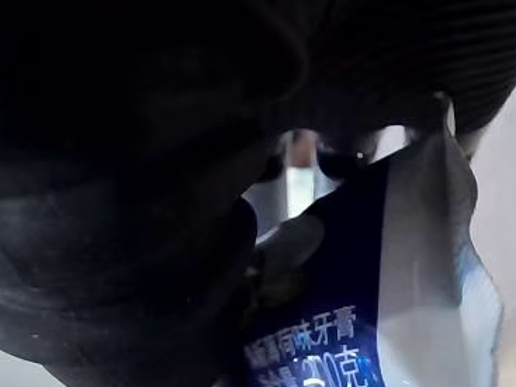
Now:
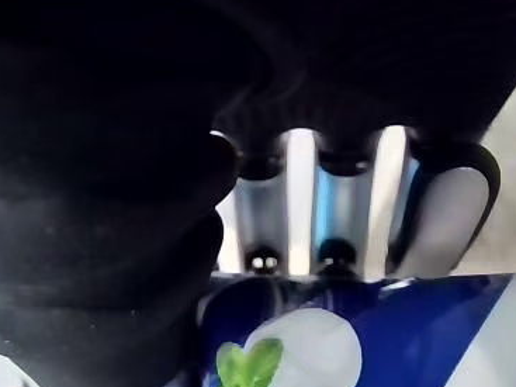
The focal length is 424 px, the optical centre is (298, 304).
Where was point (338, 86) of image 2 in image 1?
on the gripper
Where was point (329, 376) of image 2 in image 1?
moved
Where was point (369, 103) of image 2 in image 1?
on the gripper
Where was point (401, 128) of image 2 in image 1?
on the gripper
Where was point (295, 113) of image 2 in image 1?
on the gripper
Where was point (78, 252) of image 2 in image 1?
on the gripper
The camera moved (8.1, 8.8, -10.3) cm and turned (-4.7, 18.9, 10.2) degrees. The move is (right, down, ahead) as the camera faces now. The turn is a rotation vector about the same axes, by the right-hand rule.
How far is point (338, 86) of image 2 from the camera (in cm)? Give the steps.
Same point in image 1: it moves with the camera, so can't triangulate
Estimated depth ≈ 6.6 cm
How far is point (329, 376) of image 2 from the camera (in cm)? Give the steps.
Same point in image 1: it moved, so can't triangulate
Estimated depth ≈ 7.2 cm
